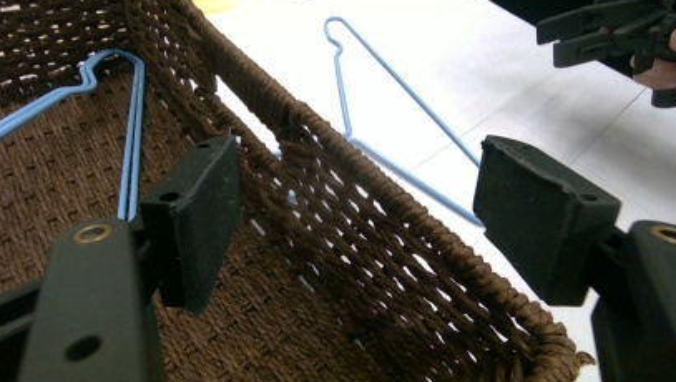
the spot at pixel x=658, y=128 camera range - 43.9 centimeters.
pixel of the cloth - Not in frame.
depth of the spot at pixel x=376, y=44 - 44.2 centimeters.
